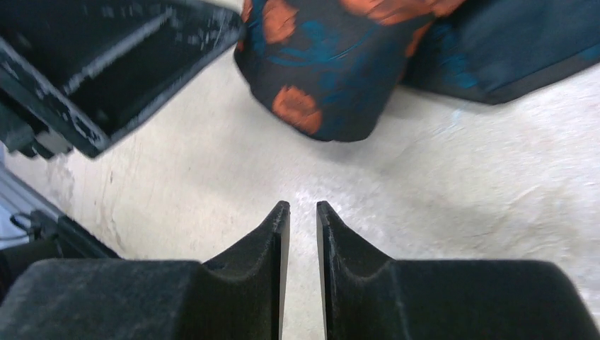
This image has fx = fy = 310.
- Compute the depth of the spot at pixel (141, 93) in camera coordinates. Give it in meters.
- 0.118 m
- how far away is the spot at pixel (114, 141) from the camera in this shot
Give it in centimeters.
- 11.1 cm
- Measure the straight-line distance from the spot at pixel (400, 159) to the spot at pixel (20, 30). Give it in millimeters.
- 165 mm
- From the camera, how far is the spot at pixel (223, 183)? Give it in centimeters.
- 24.8 cm
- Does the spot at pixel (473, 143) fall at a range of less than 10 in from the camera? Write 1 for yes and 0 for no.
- 1
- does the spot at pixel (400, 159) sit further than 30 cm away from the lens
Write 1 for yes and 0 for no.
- 0
